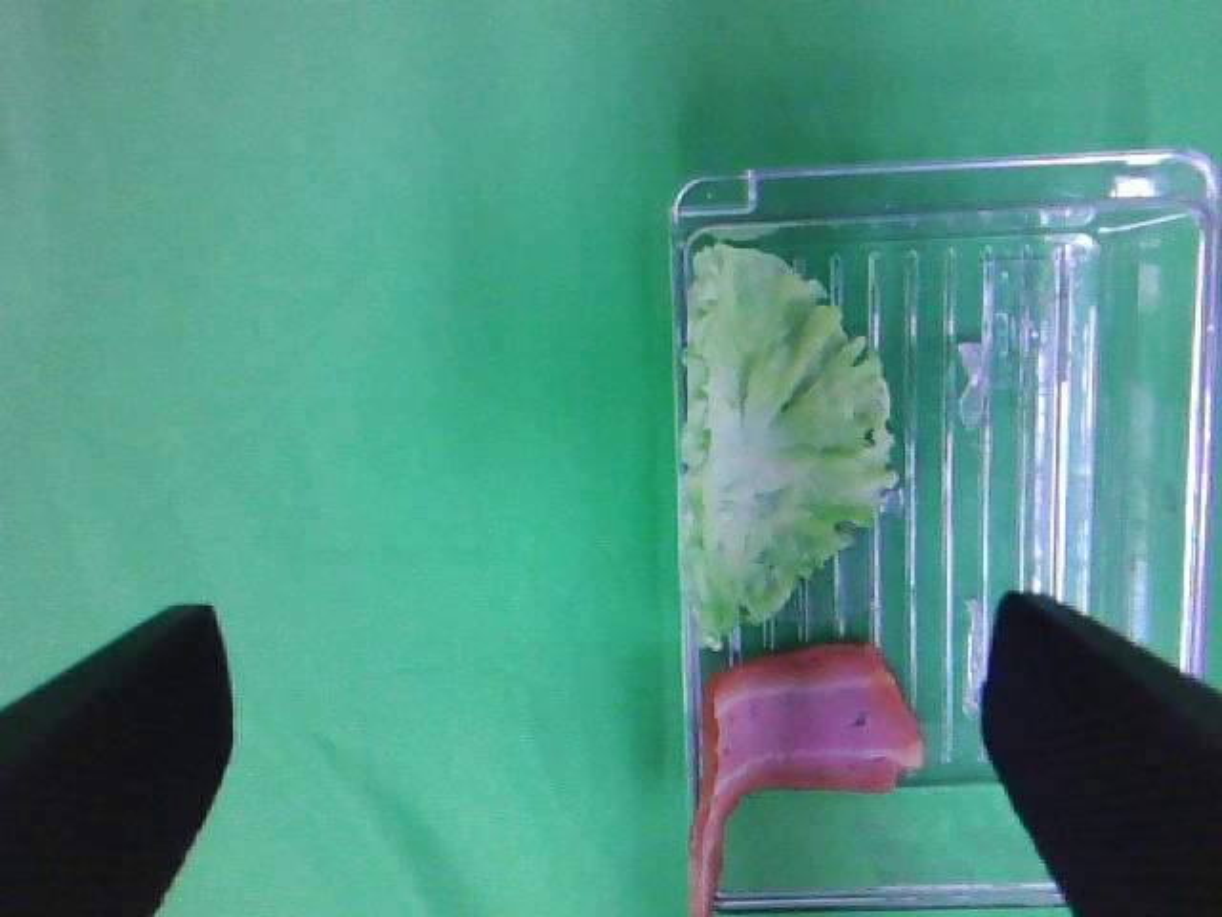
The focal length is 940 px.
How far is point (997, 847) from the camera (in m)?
0.275
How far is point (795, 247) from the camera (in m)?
0.282
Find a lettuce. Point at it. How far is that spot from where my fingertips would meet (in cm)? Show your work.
Where the fingertips would meet: pixel (606, 664), depth ≈ 12.1 cm
Lettuce: pixel (787, 440), depth ≈ 28.7 cm
Ahead = object depth - fingertip depth = 28.7 - 12.1 = 16.6 cm
Right of the fingertips ≈ 5.5 cm
Down from the fingertips ≈ -2.4 cm
Total distance = sqrt(ahead^2 + right^2 + down^2) = sqrt(16.6^2 + 5.5^2 + (-2.4)^2) = 17.7 cm
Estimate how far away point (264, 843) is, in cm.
31.2
